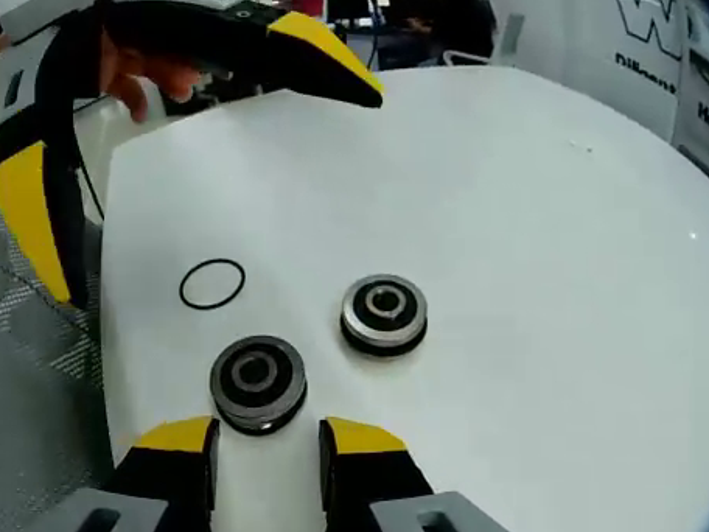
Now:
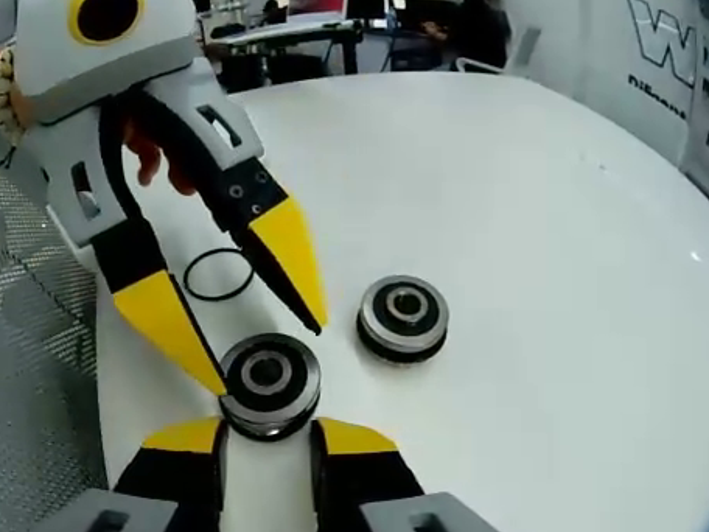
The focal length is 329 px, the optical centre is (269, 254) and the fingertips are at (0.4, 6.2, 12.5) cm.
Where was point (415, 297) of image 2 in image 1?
[394, 294]
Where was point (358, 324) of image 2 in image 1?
[340, 322]
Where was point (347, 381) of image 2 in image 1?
[330, 376]
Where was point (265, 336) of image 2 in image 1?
[253, 339]
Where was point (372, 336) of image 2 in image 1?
[353, 333]
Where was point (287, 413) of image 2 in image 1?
[276, 408]
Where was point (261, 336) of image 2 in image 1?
[250, 339]
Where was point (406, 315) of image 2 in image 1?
[385, 311]
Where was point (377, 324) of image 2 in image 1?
[357, 321]
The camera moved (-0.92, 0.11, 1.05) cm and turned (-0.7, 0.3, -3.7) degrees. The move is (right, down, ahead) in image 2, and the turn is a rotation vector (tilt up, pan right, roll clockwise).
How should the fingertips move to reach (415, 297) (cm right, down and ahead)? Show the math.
In image 1: (394, 294)
Lens distortion: too large to triangulate
Depth by eye: about 13.6 cm
Right of the camera: about 6.5 cm
Down from the camera: about 1.9 cm
From the fingertips = (right, down, depth) - fingertips = (6.5, 1.9, 13.6) - (0.4, 6.2, 12.5) = (6.1, -4.3, 1.1) cm
Would the fingertips close on that exact spot? no
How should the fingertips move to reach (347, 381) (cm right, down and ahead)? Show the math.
In image 1: (330, 376)
Lens distortion: small
Without the rotation = (330, 376) rotated by (0.7, -0.3, 3.7) degrees = (320, 375)
Shift in x = 320 - 347 = -27 px
Pixels from centre = 320 - 269 = 51 px
Depth = (focal length * move right - pixels from centre * move ahead) / shift = (329 * (-0.92) - 51 * 1.05) / (-27) = (-302.68 - 53.55) / (-27) = -356.23 / (-27) = 13.2 cm
Right of the camera: about 3.4 cm
Down from the camera: about 5.5 cm
From the fingertips = (right, down, depth) - fingertips = (3.4, 5.5, 13.2) - (0.4, 6.2, 12.5) = (3.0, -0.7, 0.7) cm
Would the fingertips close on that exact spot? maybe
